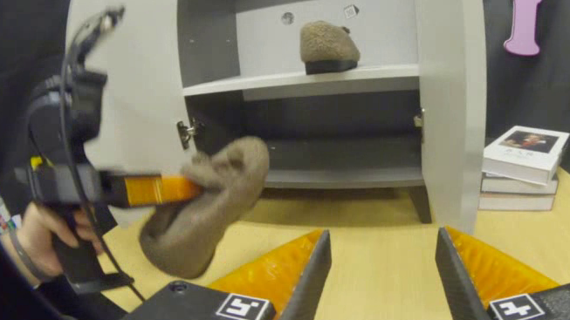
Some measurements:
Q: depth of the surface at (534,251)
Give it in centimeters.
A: 31.5 cm
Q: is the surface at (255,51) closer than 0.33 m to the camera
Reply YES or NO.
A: NO
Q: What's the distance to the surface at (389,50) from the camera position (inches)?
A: 23.8 in
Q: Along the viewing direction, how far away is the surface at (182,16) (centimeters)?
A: 51.4 cm
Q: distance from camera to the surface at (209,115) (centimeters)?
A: 65.6 cm
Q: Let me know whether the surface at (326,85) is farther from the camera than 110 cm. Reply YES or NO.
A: NO
